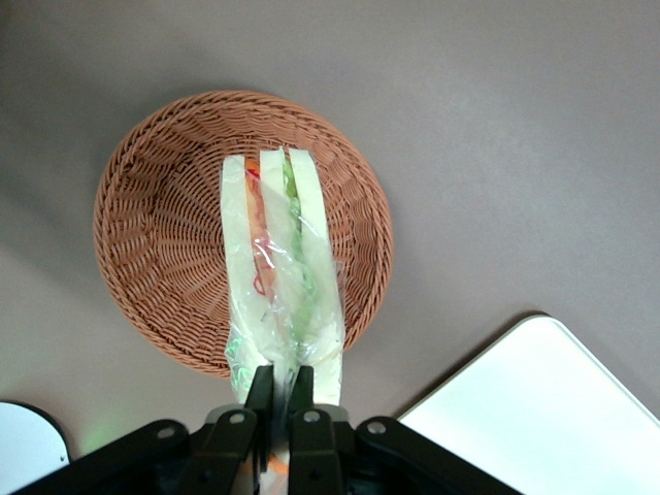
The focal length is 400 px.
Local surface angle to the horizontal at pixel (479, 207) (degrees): 0
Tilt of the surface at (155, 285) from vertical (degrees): 28
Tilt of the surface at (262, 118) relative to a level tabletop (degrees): 59
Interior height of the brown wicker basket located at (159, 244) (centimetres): 4.4
